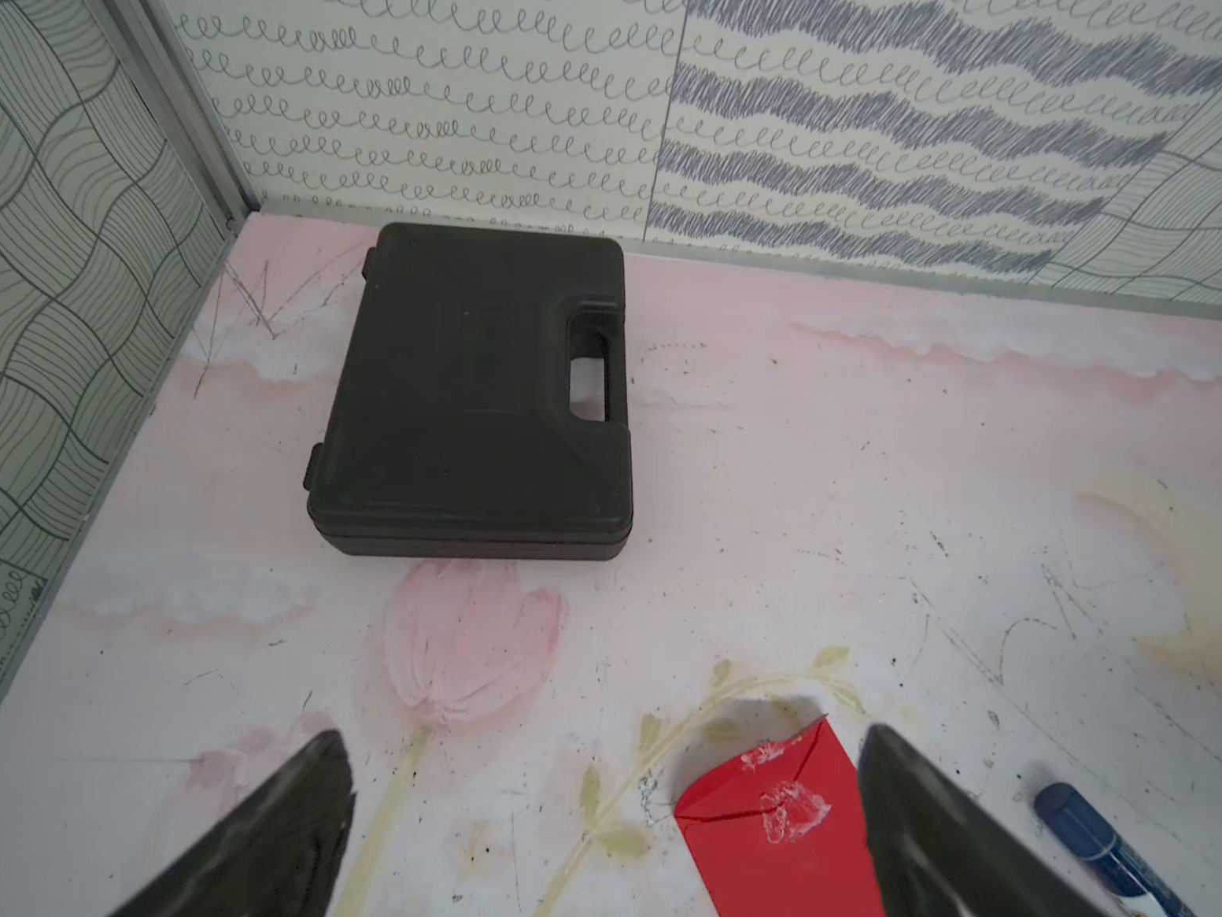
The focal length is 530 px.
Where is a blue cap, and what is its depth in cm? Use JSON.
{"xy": [1063, 808], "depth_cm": 30.0}
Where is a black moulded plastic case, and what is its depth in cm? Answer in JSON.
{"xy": [459, 464], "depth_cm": 31.0}
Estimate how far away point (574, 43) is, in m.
0.40
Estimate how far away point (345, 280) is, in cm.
44.9
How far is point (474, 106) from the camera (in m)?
0.43
